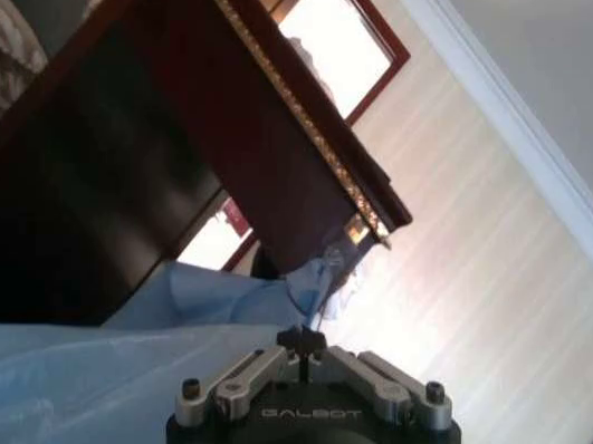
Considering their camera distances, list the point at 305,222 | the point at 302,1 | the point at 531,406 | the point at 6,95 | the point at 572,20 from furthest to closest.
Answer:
the point at 302,1 > the point at 531,406 > the point at 572,20 > the point at 6,95 > the point at 305,222

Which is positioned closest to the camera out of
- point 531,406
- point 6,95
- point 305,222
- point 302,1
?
point 305,222

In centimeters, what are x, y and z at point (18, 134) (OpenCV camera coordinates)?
(-38.7, -9.1, 48.6)

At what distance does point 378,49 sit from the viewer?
2.800 m

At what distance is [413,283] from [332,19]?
1.628m

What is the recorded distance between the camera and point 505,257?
255.8cm

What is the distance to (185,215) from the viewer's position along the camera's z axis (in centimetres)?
125.7

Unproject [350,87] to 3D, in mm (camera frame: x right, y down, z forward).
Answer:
(401, -763, 2762)

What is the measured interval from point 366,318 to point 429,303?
43.7 centimetres

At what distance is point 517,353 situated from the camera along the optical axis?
250.0 centimetres

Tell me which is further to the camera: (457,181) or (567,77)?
(457,181)

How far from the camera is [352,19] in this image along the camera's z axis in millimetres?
2838

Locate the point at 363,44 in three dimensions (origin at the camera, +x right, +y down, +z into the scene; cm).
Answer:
(51.1, -102.7, 281.0)

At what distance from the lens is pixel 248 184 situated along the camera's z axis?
49.9cm

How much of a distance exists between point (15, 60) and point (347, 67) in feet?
7.624

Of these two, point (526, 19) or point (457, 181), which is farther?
point (457, 181)

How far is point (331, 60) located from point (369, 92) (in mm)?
351

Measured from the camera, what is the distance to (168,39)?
512 mm

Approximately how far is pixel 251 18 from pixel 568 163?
9.134 feet

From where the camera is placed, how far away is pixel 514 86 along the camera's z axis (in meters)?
2.586

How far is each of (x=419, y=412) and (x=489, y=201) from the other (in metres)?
2.803

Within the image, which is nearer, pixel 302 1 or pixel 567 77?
pixel 567 77

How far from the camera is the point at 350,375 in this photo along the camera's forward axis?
15.4cm
